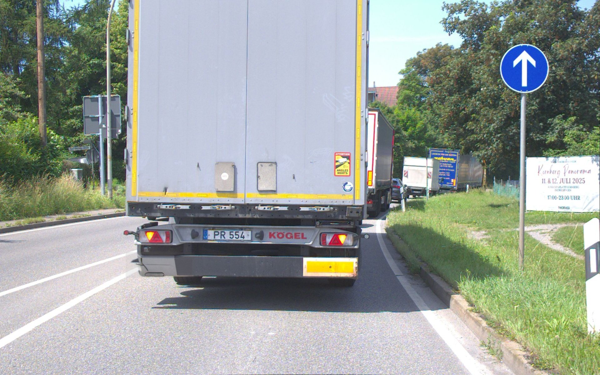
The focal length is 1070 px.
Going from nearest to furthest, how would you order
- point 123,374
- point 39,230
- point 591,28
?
point 123,374, point 39,230, point 591,28

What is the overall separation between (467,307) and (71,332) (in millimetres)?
4096

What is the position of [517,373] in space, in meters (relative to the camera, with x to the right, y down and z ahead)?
(1.67, 1.43, 8.12)

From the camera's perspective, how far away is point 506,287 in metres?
11.5

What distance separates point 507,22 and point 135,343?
40.4 metres

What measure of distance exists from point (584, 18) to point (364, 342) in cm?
3083

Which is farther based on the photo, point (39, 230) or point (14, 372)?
point (39, 230)

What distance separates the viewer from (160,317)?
437 inches

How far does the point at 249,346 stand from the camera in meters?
9.19

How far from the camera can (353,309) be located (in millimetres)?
11567

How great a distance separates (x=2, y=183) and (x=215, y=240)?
21.5 metres

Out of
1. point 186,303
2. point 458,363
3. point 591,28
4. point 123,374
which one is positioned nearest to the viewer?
point 123,374

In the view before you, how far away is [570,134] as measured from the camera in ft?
123

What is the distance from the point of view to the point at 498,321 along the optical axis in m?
9.65

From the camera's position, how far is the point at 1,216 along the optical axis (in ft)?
89.3

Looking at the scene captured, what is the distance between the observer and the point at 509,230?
96.4 ft

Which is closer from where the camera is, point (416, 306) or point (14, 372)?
point (14, 372)

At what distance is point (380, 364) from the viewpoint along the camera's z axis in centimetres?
842

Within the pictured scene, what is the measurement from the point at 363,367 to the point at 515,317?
1.76 meters

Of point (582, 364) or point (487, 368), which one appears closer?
point (582, 364)

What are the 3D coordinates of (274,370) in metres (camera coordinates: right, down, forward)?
(-0.18, 1.42, 8.18)

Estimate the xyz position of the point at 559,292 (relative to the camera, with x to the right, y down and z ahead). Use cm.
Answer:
(266, 110, 1089)

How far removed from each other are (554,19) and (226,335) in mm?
30180
